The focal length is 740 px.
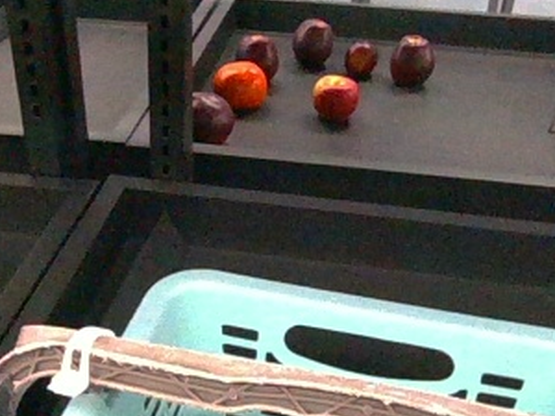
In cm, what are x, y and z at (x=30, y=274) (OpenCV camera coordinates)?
(-23.8, 6.4, 69.8)

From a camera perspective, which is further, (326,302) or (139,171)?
(139,171)

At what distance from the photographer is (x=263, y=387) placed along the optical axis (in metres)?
0.24

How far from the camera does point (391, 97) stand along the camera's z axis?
1.32 metres

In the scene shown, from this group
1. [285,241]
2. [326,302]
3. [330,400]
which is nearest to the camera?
[330,400]

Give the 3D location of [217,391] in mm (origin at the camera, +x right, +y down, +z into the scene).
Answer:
(-20, 62, 247)

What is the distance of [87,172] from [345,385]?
0.75m

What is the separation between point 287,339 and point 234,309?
0.04 meters

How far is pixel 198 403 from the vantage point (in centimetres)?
24.8

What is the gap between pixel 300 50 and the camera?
1.43 meters

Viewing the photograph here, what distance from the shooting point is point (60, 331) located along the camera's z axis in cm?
26.8

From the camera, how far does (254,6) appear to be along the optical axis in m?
1.59

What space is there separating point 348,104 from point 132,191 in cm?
48.0

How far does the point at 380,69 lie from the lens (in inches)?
57.14

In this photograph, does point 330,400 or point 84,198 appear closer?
point 330,400

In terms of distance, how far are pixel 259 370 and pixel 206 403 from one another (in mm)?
21

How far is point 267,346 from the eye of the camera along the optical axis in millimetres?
480

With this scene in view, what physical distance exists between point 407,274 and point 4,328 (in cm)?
43.2

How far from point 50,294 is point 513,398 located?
1.337ft

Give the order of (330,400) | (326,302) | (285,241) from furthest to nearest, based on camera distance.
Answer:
(285,241), (326,302), (330,400)

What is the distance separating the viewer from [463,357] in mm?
456

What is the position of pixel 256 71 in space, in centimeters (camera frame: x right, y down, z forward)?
(-3.6, -22.6, 123.5)
